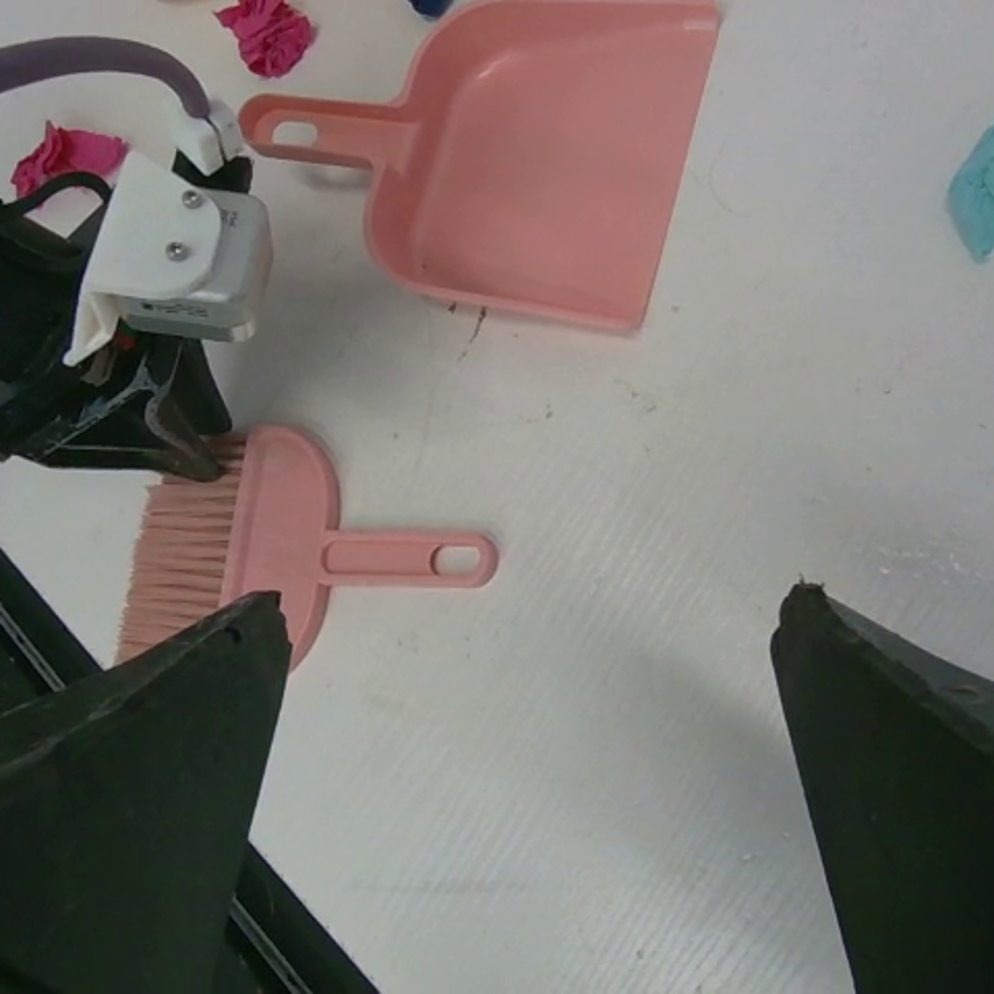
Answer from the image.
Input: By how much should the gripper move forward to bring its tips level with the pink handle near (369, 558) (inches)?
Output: 5.5
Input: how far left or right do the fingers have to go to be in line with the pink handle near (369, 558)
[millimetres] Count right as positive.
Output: -69
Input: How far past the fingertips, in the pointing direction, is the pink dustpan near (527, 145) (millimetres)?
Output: 289
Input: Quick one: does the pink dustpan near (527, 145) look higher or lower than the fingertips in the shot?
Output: Higher.
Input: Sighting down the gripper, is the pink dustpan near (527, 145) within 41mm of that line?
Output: Nope.
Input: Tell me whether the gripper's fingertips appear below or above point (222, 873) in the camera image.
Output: Above.
